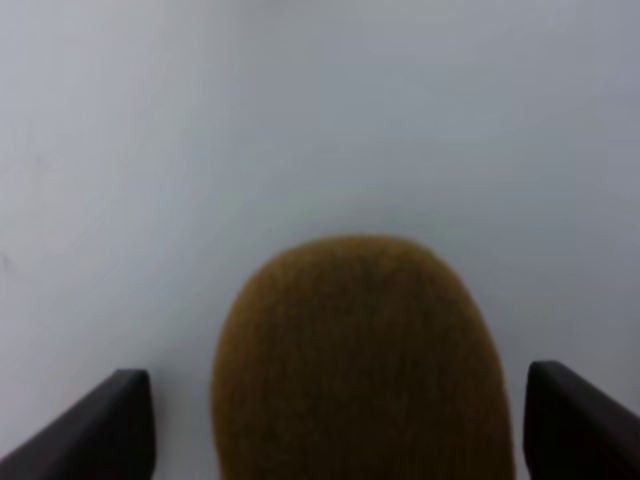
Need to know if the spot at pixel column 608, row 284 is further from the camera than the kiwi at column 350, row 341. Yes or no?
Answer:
Yes.
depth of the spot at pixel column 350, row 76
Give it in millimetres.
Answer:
128
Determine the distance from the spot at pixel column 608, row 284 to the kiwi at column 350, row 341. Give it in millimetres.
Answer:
80
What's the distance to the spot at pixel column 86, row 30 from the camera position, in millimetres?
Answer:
116
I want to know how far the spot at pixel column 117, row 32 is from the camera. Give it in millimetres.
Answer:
117
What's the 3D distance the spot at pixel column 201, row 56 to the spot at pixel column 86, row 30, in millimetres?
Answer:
22
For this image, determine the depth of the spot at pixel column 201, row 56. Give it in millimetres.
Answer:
121
